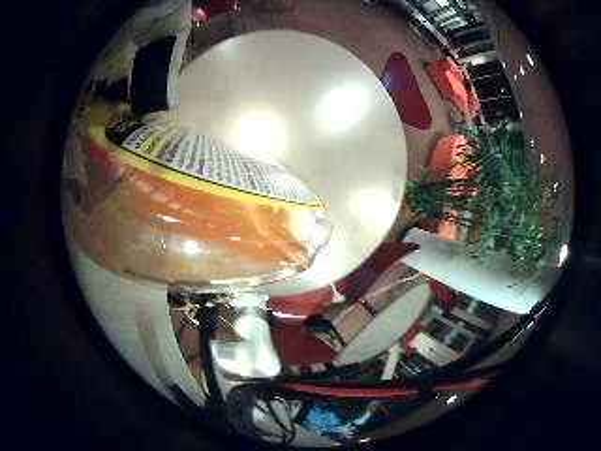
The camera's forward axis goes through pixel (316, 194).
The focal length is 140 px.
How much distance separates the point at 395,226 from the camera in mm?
1687

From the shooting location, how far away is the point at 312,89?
1.317 feet

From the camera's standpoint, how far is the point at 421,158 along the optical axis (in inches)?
69.28

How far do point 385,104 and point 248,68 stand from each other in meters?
0.535

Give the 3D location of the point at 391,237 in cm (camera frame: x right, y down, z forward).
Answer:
(96.4, 65.2, 171.0)

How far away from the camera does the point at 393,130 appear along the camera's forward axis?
20.33 inches

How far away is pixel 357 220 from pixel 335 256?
0.141m

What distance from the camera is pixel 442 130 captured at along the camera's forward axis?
205.7cm

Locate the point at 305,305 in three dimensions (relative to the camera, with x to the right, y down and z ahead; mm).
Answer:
(-97, 788, 783)

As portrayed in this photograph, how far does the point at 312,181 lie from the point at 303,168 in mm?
46

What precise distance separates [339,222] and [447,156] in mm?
2649

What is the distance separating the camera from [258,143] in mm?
354

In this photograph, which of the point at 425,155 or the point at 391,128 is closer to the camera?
the point at 391,128

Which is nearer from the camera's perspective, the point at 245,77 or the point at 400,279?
the point at 245,77

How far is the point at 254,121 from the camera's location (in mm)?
348

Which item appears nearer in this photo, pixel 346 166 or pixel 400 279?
pixel 346 166

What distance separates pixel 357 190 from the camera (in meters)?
0.460
